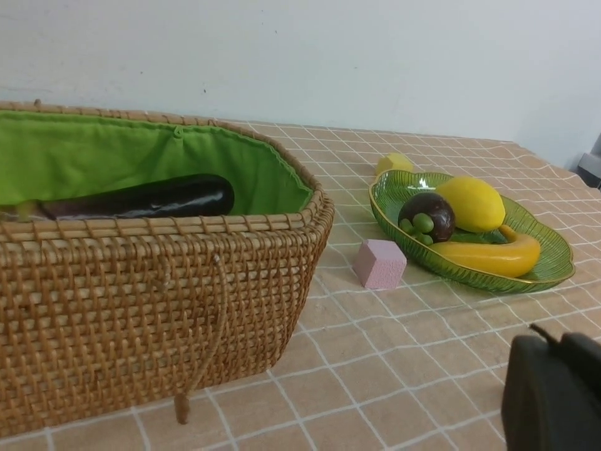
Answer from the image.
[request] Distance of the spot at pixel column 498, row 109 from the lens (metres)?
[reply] 1.130 metres.
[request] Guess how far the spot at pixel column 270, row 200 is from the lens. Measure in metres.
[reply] That's 0.435 metres.
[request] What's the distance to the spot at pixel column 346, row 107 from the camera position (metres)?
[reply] 0.951 metres.
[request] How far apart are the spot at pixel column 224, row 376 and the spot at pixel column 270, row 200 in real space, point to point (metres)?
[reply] They're about 0.135 metres apart.
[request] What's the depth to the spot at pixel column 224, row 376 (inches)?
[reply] 15.0 inches or so.
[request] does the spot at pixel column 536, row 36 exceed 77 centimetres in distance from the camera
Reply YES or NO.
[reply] YES
